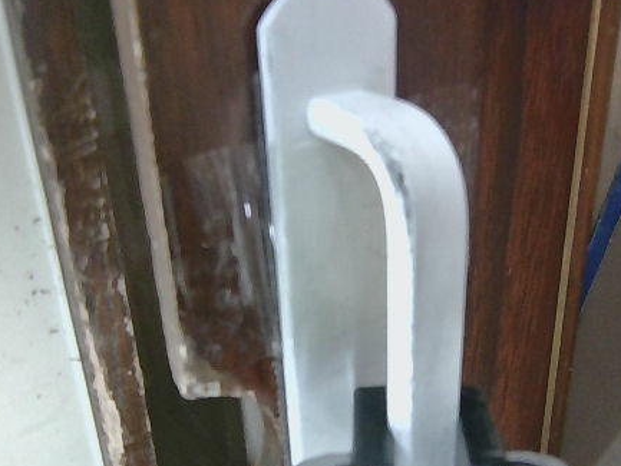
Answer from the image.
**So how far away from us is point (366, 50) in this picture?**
0.128 metres

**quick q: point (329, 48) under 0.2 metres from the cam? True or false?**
true

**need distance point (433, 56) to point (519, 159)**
0.100 metres

